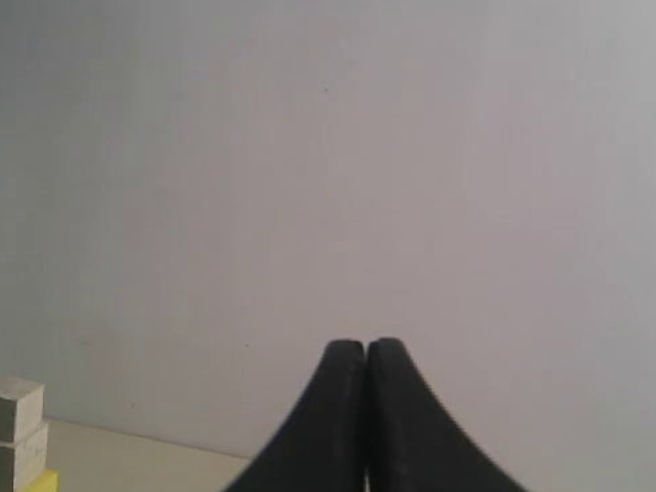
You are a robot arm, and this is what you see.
- Compute the depth of the spot at pixel (153, 270) in camera coordinates. I need it in centimeters. A rough figure will do.
- about 95 cm
- Compute the depth of the spot at pixel (283, 43) in camera coordinates. I need it in centimeters. A rough figure will do.
- about 86 cm
- Compute the depth of the spot at pixel (647, 195) in camera coordinates. I need it in centimeters. A rough figure will do.
- about 82 cm
- Compute the depth of the spot at pixel (501, 392) in camera coordinates. I need it in centimeters. A rough figure will do.
- about 90 cm
- Compute the depth of the spot at pixel (118, 370) in camera coordinates. I need it in centimeters. A rough figure will do.
- about 99 cm
- Compute the depth of the spot at pixel (310, 414) in camera coordinates. I need it in centimeters. A rough figure will do.
- about 9 cm
- what depth is the spot at pixel (311, 20) at
I need it in centimeters. A rough figure will do.
- about 85 cm
- Measure how far the spot at pixel (501, 392) and the spot at pixel (118, 370) are from each other. I need it in centimeters. A rough figure will do.
- about 54 cm
